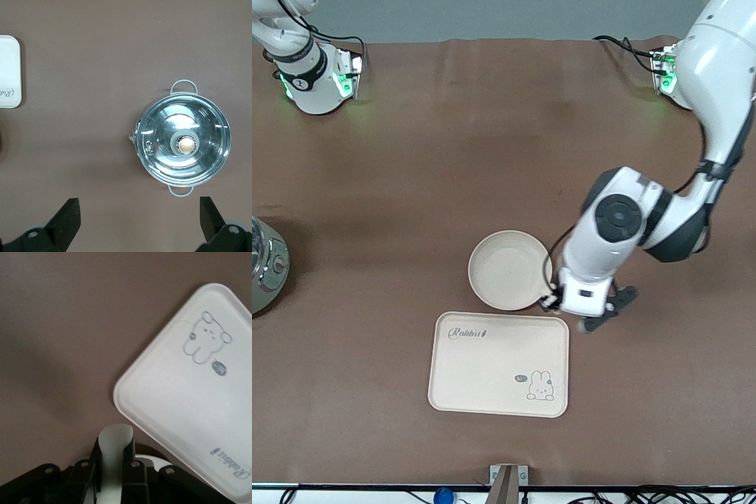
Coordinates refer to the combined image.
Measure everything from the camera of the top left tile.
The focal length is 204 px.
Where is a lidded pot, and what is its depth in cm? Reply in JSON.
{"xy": [182, 138], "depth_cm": 47.9}
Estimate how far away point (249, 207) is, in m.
0.68
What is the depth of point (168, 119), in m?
0.61
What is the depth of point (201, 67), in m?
0.63
